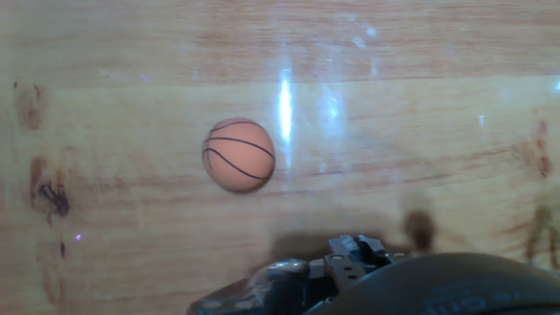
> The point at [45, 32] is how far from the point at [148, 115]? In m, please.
about 0.124 m
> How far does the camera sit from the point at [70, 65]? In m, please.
about 0.368 m
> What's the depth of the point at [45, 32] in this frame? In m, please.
about 0.370 m
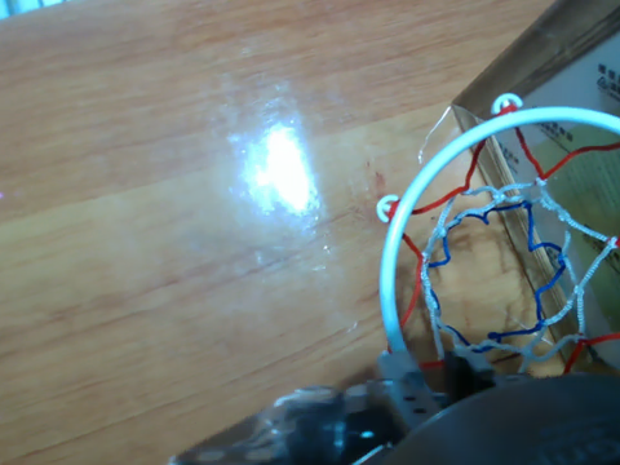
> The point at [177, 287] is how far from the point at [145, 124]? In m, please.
about 0.137 m
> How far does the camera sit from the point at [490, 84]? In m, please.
about 0.406 m
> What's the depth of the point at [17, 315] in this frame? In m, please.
about 0.488 m
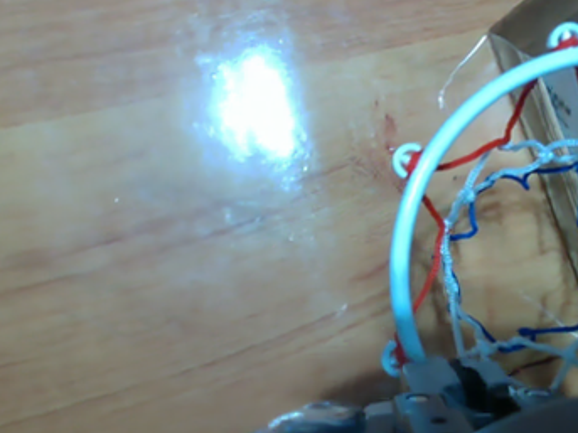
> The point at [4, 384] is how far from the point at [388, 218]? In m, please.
about 0.266 m
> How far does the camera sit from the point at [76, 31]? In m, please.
about 0.488 m
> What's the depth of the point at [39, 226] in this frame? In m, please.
about 0.491 m
